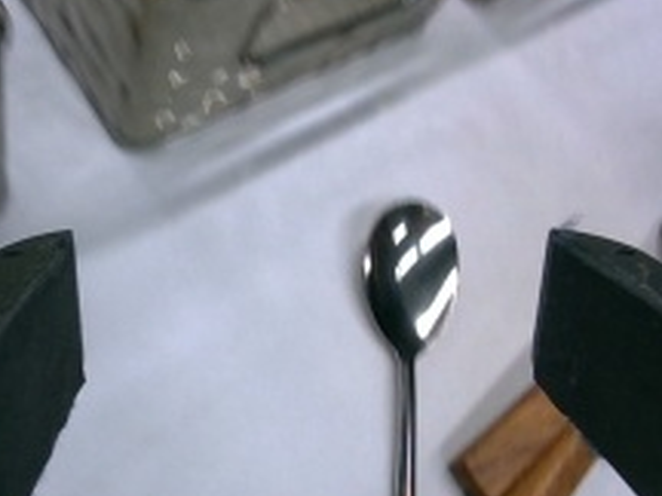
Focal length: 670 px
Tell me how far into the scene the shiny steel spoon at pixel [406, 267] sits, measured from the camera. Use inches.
8.7
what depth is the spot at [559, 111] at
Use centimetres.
29.9
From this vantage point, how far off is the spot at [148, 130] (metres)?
0.203
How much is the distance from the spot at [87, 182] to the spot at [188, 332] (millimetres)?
58
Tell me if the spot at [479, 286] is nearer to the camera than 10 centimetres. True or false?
false
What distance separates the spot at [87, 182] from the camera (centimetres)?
20.2
